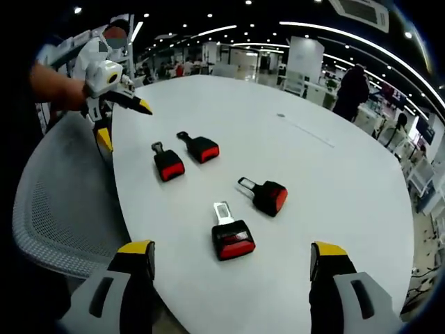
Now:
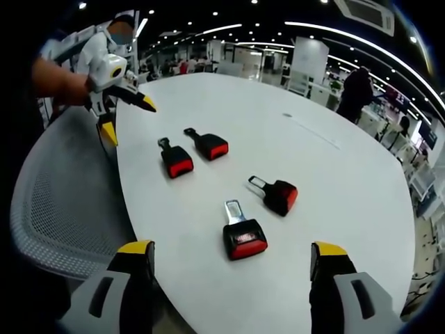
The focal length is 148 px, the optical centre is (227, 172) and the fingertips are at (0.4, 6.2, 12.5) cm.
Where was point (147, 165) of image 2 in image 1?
[142, 169]
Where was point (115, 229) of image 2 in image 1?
[111, 231]
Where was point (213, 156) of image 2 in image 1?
[204, 159]
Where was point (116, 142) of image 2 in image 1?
[111, 148]
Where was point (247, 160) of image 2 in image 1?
[238, 161]
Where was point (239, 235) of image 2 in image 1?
[227, 235]
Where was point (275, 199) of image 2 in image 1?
[264, 200]
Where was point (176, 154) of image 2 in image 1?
[168, 157]
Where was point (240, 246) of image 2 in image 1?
[227, 247]
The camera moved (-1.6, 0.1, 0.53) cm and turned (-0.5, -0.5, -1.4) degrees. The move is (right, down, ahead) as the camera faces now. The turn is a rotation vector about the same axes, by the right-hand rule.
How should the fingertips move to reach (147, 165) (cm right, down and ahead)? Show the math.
Match in image 1: (142, 169)
Lens distortion: too large to triangulate
Estimated depth ≈ 29.2 cm
Right of the camera ≈ -17.5 cm
Down from the camera ≈ -1.6 cm
Offset = (right, down, depth) - fingertips = (-17.5, -1.6, 29.2) - (0.4, 6.2, 12.5) = (-17.9, -7.8, 16.7) cm
If I closed now, would that point be between the fingertips? no
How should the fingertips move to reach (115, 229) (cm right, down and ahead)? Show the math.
Match in image 1: (111, 231)
Lens distortion: too large to triangulate
Estimated depth ≈ 17.0 cm
Right of the camera ≈ -17.7 cm
Down from the camera ≈ 9.1 cm
Offset = (right, down, depth) - fingertips = (-17.7, 9.1, 17.0) - (0.4, 6.2, 12.5) = (-18.1, 2.9, 4.5) cm
If I closed now, would that point be between the fingertips? no
